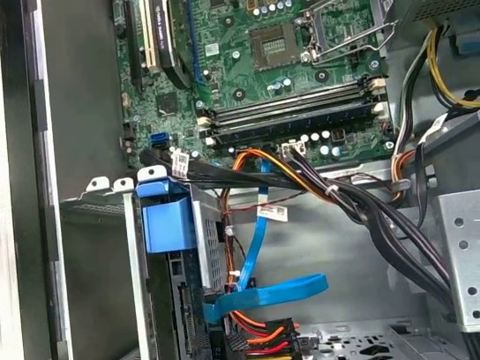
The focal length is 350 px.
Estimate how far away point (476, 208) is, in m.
0.15
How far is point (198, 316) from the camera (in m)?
0.20
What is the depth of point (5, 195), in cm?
41.9
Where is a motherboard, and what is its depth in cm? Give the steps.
Location: (224, 77)
Edges: (121, 84), (385, 84)
Span in the image = 385 - 121 = 264 px
True span: about 24.9 cm
Distance from the camera = focal length * true span / span in the image = 350 * 24.9 / 264 = 33.0 cm
